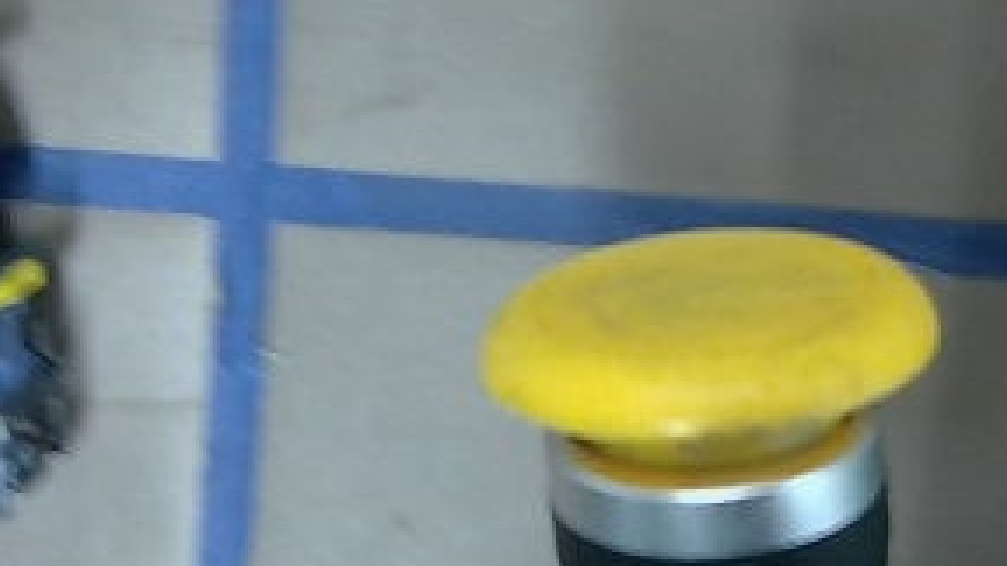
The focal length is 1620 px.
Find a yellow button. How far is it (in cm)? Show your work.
Position in the image: (687, 344)
Endpoints: (484, 347), (935, 347)
Size in the image = 935 − 484 = 451 px
Physical size ≈ 3.7 cm
Depth = focal length × physical size / size in the image = 1620 × 3.7 / 451 = 13.3 cm
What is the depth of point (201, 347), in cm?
28.4
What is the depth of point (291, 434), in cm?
28.7
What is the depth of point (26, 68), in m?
0.277
